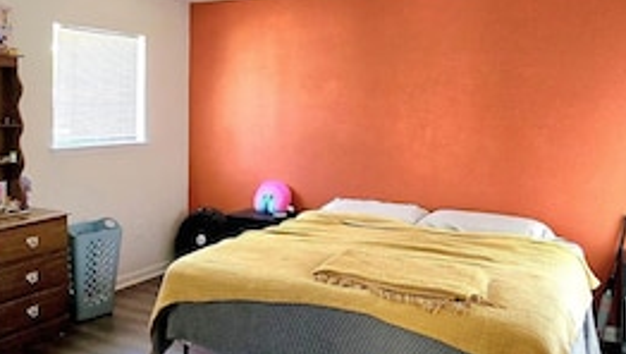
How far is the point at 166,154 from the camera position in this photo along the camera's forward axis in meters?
5.35

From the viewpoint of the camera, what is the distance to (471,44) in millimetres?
4369

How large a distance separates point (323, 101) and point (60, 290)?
245cm

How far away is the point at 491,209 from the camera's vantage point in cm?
444

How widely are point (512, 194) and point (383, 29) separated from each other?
152 centimetres

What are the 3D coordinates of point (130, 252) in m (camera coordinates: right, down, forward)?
(-1.56, 0.62, 5.00)

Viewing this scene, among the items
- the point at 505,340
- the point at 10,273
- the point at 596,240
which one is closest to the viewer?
the point at 505,340

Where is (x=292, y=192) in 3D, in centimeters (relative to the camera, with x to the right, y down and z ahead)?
(-20, 12, 518)

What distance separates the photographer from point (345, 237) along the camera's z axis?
3756 mm

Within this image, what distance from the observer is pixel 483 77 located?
436 cm

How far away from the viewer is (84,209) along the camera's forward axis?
4.52 m

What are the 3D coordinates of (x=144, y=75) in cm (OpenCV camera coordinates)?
(-147, -88, 503)

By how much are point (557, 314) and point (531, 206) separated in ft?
5.73

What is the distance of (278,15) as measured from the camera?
5052mm

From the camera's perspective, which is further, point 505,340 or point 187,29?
point 187,29

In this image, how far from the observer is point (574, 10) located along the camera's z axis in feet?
13.3

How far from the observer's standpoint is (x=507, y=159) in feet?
14.3

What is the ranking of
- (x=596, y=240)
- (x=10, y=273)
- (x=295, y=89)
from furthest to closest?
(x=295, y=89), (x=596, y=240), (x=10, y=273)

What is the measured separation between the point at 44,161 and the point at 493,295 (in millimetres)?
3080

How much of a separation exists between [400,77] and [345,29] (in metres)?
0.60

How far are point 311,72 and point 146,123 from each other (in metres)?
1.48

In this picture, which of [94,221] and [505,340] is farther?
[94,221]
